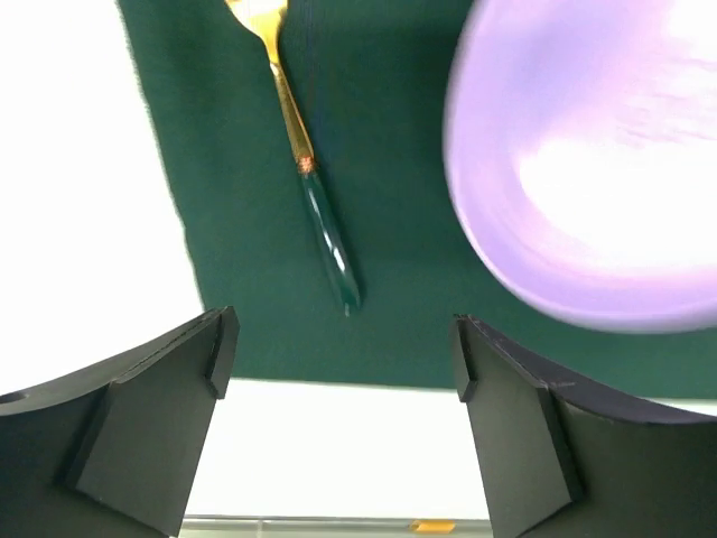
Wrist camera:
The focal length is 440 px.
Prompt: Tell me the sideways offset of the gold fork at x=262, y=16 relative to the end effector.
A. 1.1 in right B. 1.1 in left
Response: B

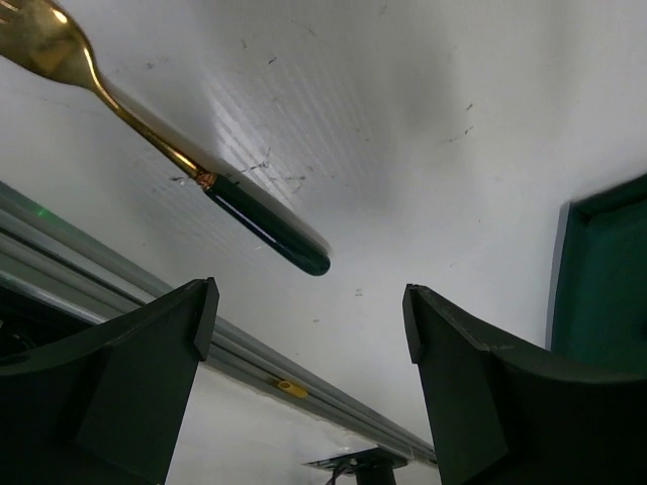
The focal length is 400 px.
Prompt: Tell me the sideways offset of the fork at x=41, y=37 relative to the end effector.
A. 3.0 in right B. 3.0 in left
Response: B

